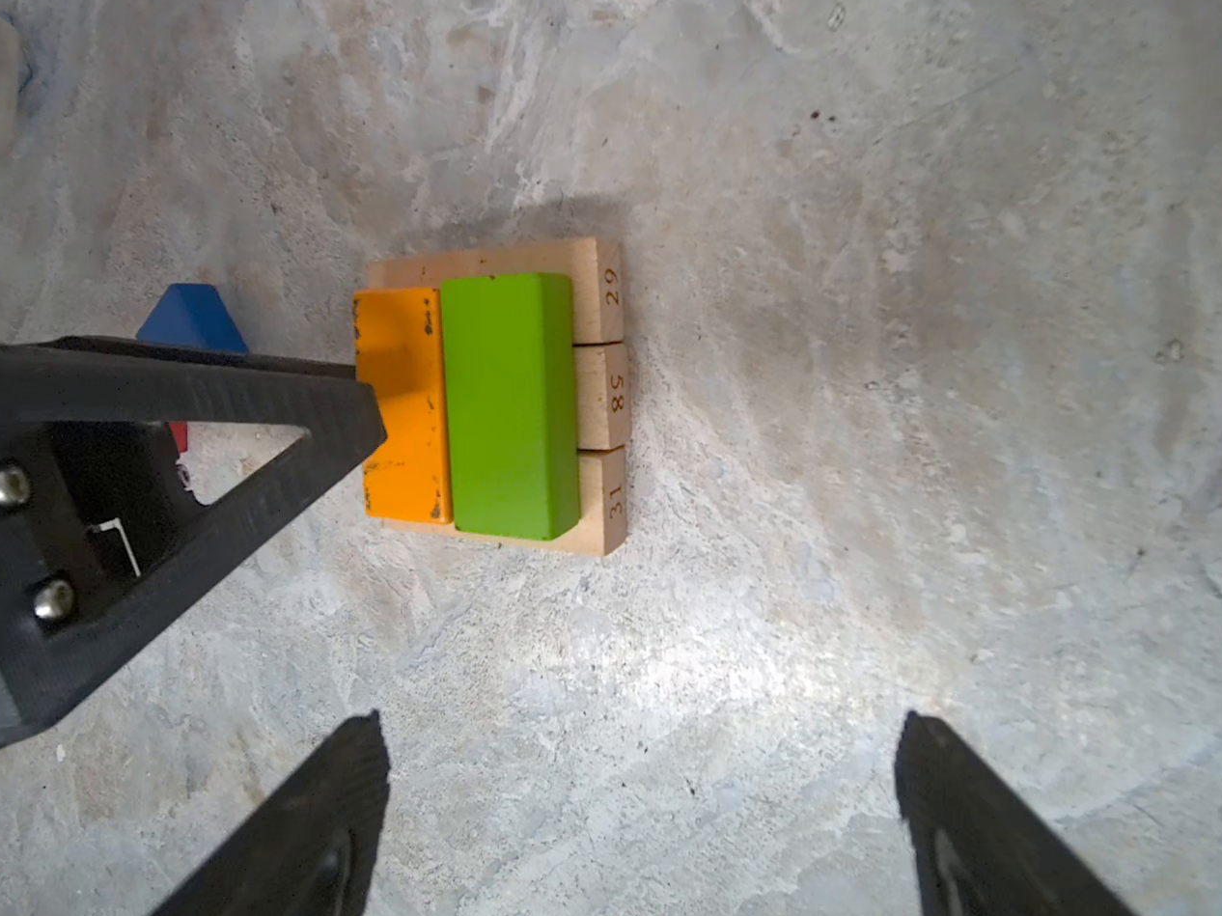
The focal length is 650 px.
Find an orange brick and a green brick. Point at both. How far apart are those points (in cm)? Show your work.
Orange brick: at (397, 318), depth ≈ 16.8 cm
Green brick: at (507, 333), depth ≈ 15.4 cm
Difference across the image ≈ 3.2 cm
Depth difference = 16.8 - 15.4 = 1.4 cm
Straight-line distance = √(difference across the image² + depth difference²) = √(3.2² + 1.4²) = 3.5 cm
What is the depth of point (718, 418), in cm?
16.7
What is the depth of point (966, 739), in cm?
15.1
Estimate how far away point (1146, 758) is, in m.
0.138
